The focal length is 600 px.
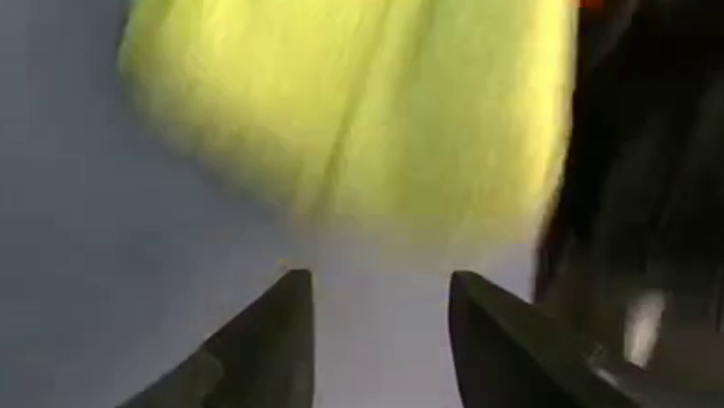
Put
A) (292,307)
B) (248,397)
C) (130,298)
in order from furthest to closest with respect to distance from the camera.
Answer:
(130,298) → (292,307) → (248,397)

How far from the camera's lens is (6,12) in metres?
0.093

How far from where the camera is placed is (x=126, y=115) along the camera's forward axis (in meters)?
0.115

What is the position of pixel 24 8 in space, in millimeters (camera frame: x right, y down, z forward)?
(-56, -33, 95)

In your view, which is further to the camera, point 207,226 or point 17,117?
point 207,226

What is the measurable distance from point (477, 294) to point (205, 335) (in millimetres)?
78

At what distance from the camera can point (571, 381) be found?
67 mm

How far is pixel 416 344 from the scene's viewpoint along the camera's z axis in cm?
25.1

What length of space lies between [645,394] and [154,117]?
0.099m

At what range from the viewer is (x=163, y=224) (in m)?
0.128

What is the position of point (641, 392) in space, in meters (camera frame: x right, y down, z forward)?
(0.030, 0.020, 0.066)

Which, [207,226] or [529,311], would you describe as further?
[207,226]

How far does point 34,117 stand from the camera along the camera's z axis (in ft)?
0.329

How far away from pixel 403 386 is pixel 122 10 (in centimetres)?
18.9

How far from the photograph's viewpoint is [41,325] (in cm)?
10.9

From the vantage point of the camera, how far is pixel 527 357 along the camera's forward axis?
0.074m

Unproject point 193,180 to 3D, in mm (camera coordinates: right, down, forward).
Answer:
(-38, -5, 132)

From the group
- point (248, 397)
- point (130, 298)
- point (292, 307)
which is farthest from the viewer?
point (130, 298)

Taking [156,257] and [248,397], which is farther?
[156,257]

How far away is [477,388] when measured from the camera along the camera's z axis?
92 mm

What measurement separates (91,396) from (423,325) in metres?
0.157

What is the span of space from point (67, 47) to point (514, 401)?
93 mm
